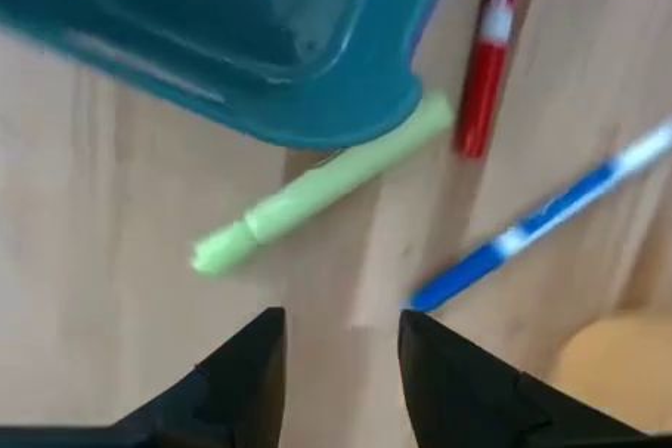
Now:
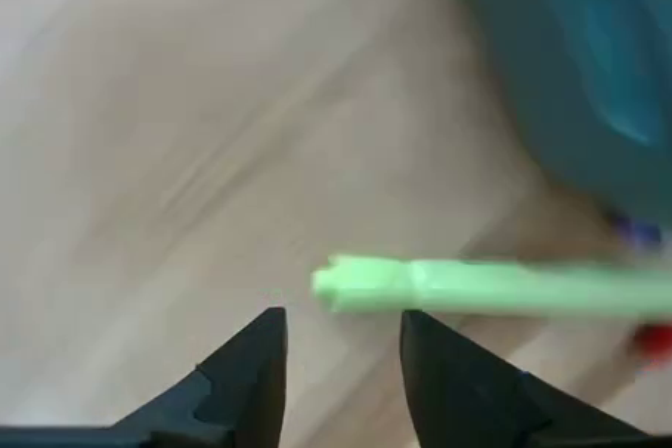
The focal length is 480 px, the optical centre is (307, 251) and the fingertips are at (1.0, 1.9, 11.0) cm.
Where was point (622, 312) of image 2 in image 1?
[418, 143]
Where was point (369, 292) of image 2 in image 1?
[224, 251]
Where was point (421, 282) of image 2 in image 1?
[255, 228]
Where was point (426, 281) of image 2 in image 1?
[258, 225]
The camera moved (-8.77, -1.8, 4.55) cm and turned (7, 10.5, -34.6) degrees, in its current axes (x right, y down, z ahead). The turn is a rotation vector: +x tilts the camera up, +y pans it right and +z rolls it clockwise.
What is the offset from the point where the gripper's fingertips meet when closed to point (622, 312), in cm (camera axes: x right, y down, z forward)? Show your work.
Match in image 1: (418, 143)
Lens distortion: small
With the camera's turn undone = (418, 143) rotated by (-7, -10.5, 34.6) degrees = (355, 255)
Parallax in x = 355 - 622 = -267 px
Pixels from centre = 355 - 307 = 48 px
Depth = (focal length * move right - pixels from centre * move ahead) / parallax = (480 * (-8.77) - 48 * 4.55) / (-267) = (-4209.6 - 218.4) / (-267) = -4428 / (-267) = 16.6 cm
Right of the camera = (x - centre x) * depth / focal length = (622 - 307) * 16.6 / 480 = 10.9 cm
Down from the camera = (y - centre y) * depth / focal length = (312 - 251) * 16.6 / 480 = 2.1 cm
From the fingertips = (right, down, depth) - fingertips = (10.9, 2.1, 16.6) - (1.0, 1.9, 11.0) = (9.9, 0.2, 5.6) cm
If I closed now, would that point be between the fingertips? no
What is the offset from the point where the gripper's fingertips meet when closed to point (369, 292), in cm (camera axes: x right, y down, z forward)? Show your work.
Match in image 1: (224, 251)
Lens distortion: small
With the camera's turn undone = (224, 251) rotated by (-7, -10.5, 34.6) degrees = (133, 231)
Parallax in x = 133 - 369 = -236 px
Pixels from centre = 133 - 307 = -174 px
Depth = (focal length * move right - pixels from centre * move ahead) / parallax = (480 * (-8.77) - (-174) * 4.55) / (-236) = (-4209.6 - (-791.7)) / (-236) = -3417.9 / (-236) = 14.5 cm
Right of the camera = (x - centre x) * depth / focal length = (369 - 307) * 14.5 / 480 = 1.9 cm
Down from the camera = (y - centre y) * depth / focal length = (292 - 251) * 14.5 / 480 = 1.2 cm
From the fingertips = (right, down, depth) - fingertips = (1.9, 1.2, 14.5) - (1.0, 1.9, 11.0) = (0.9, -0.7, 3.5) cm
If I closed now, would that point be between the fingertips? no
